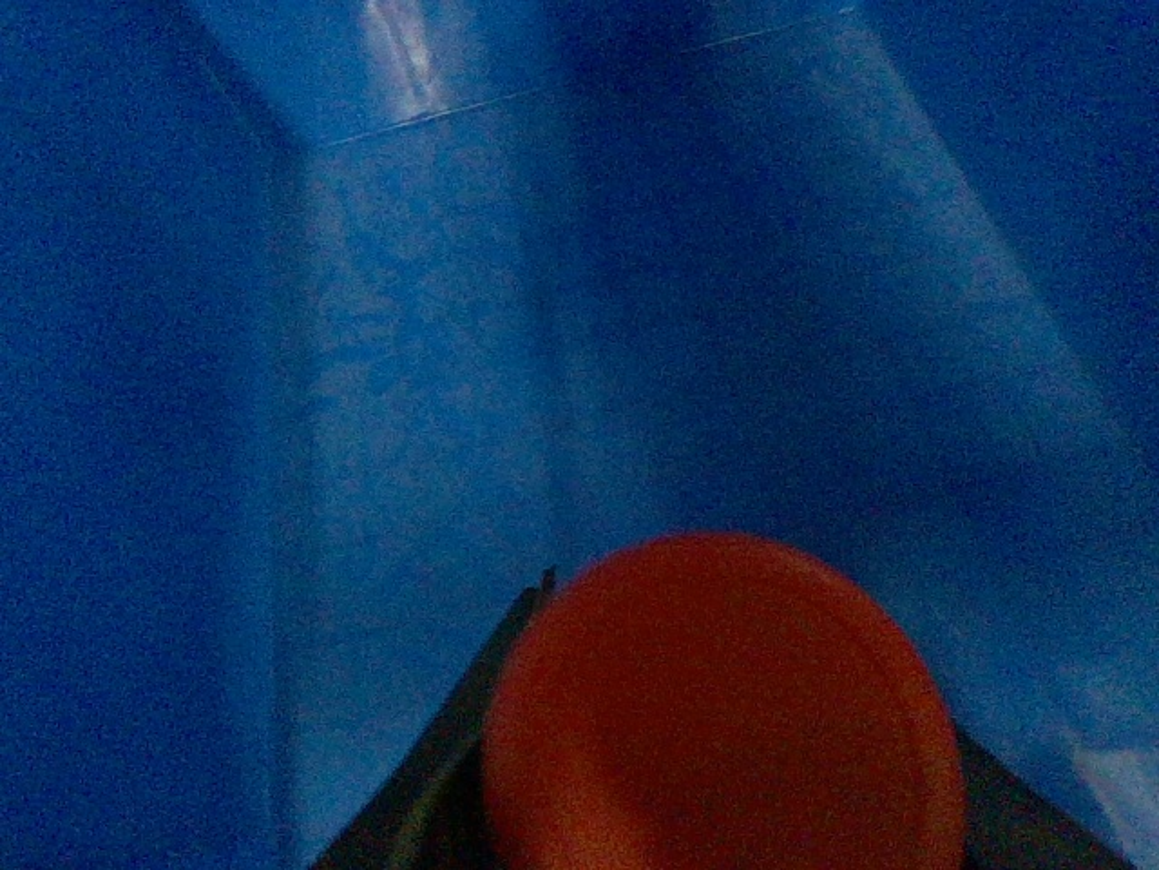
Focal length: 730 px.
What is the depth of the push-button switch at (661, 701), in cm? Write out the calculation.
True size ≈ 3.9 cm
Edges: (493, 701), (942, 701)
Size in pixels = 942 - 493 = 449 px
Depth = focal length * true size / size in pixels = 730 * 3.9 / 449 = 6.3 cm
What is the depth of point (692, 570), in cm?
6.5
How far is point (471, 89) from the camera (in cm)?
37.7
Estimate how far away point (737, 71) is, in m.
0.36
